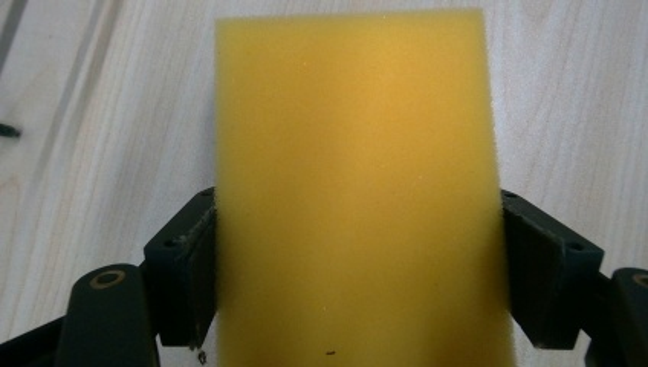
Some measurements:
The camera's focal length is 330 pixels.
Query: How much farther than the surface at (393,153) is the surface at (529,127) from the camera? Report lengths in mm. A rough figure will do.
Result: 43 mm
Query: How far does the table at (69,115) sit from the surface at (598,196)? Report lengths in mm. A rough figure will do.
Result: 188 mm
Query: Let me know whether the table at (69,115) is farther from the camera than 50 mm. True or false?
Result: true
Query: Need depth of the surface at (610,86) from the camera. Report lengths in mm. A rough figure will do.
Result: 118 mm
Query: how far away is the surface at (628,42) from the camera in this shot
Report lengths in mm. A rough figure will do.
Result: 120 mm
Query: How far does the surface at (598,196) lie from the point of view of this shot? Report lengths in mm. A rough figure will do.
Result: 114 mm
